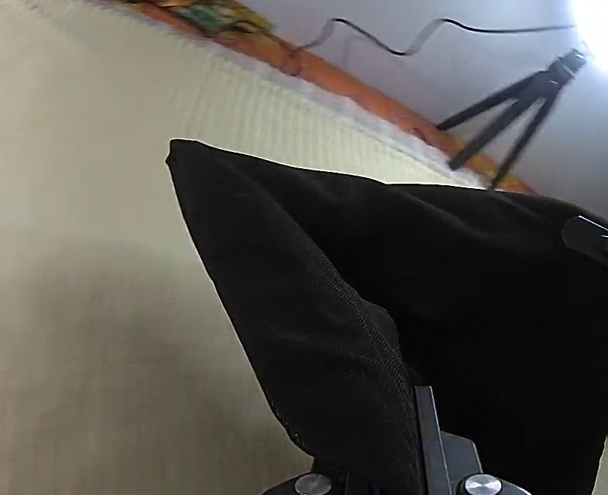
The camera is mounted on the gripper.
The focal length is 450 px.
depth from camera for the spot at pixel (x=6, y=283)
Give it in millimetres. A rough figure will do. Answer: 179
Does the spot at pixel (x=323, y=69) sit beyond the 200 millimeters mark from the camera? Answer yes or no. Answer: Yes.
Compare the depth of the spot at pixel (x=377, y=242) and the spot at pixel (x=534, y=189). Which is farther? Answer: spot at pixel (x=534, y=189)
